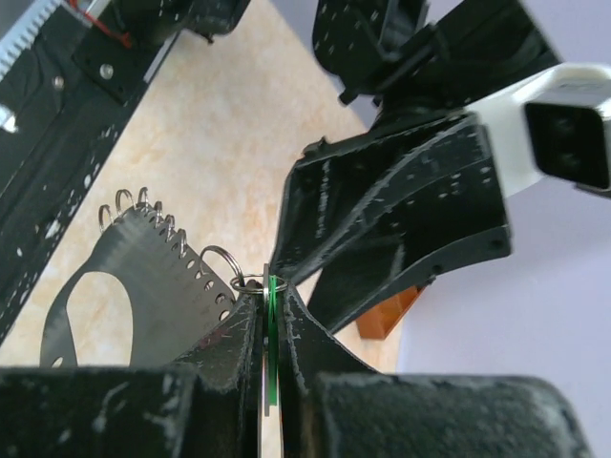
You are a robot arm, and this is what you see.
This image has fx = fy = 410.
How far away does pixel column 329, row 209 sit from the point where this was shot? Round it. 0.21 m or so.
What is the distance between the camera and pixel column 64, row 281? Round it. Around 0.38 m.
Work out how far pixel column 452, row 229 is from the camera's viewpoint. Round it. Around 0.22 m.
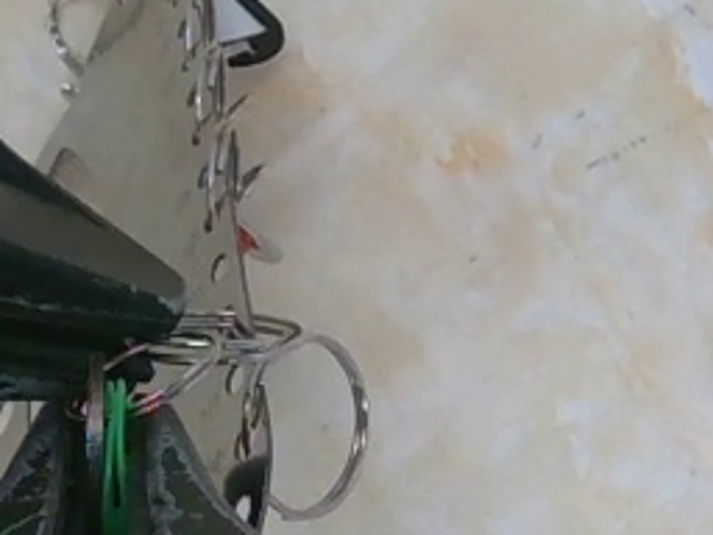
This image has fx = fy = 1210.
How far away does pixel column 494, row 73 sit from the point where this was shot? Round it. 0.28 m or so.
What is the distance between the camera and pixel column 502, row 430? Round it. Around 0.28 m.
Work out how far pixel column 129, row 469 is from the camera's viewpoint. Round it. Around 0.11 m.
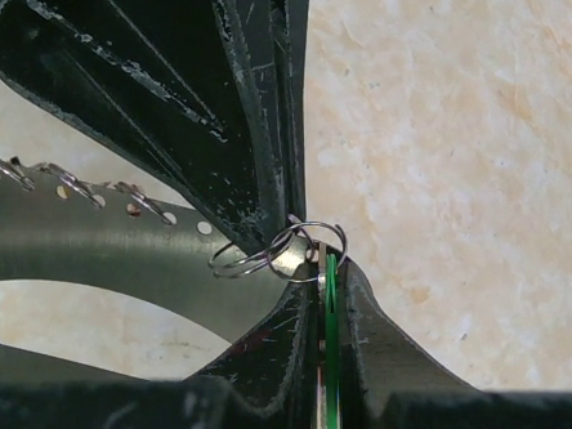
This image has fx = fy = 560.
How far away does pixel column 387, row 383 sit from the point where this was shot? Round it. 0.07 m or so.
What is the distance between the camera and pixel column 129, row 30? Round it. Around 0.11 m.
Work out how far pixel column 549, row 303 is from the camera's viewpoint. Round it. Around 0.50 m.
